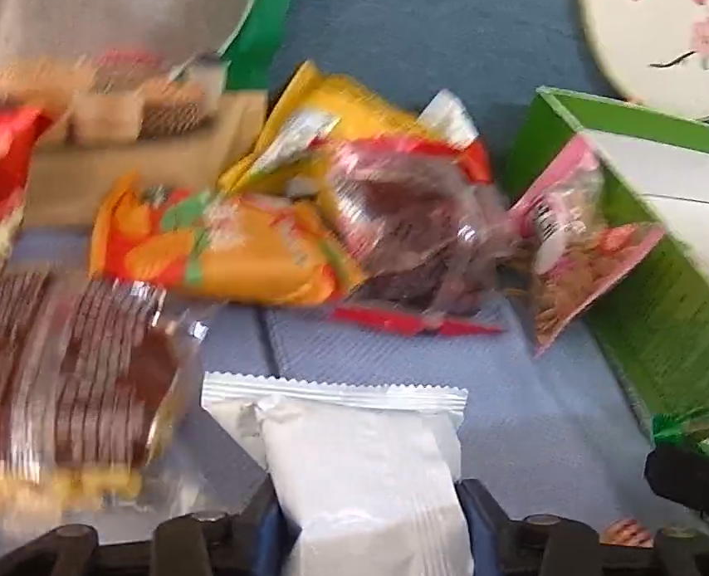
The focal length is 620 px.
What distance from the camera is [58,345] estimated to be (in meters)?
0.159

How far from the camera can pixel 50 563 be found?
8.2 cm

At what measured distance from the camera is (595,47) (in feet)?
1.133

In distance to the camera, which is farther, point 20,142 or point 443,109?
point 443,109

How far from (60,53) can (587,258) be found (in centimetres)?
22.5

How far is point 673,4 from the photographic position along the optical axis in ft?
1.103

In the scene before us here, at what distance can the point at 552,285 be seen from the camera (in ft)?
0.837

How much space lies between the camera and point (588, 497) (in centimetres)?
20.8

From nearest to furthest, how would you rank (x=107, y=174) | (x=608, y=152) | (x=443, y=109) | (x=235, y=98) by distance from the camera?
(x=107, y=174) → (x=235, y=98) → (x=443, y=109) → (x=608, y=152)

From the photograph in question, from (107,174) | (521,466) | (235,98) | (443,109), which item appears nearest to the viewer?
(521,466)

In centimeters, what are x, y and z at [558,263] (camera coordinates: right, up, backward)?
(8.5, 1.1, -24.9)

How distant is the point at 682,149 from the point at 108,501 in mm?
423

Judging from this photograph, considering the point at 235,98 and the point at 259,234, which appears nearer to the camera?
the point at 259,234

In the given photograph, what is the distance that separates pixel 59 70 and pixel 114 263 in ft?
0.279

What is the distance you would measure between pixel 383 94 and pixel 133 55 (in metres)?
0.155

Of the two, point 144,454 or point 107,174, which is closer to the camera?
point 144,454

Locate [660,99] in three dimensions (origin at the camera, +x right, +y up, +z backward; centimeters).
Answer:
(20.7, 13.4, -37.5)

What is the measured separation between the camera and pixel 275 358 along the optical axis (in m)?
0.221

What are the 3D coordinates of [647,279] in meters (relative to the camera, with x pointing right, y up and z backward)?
(0.131, 0.006, -0.257)

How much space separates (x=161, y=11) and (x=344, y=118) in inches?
3.74

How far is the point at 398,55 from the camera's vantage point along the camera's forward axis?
32.4 centimetres

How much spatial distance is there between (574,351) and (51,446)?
22.2cm

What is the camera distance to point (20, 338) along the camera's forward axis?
158 millimetres
